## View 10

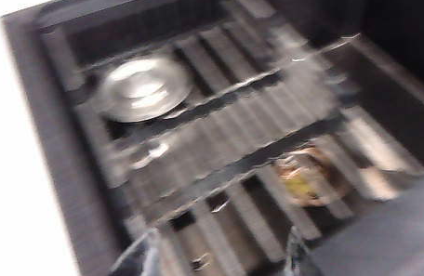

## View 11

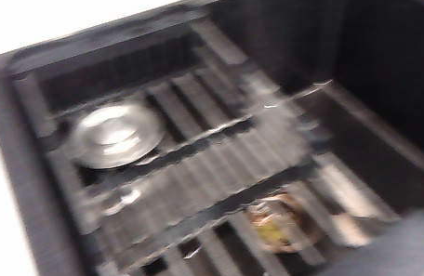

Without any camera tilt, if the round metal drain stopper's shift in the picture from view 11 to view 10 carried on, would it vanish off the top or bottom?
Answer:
Top.
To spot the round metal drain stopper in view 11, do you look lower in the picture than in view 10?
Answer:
Yes.
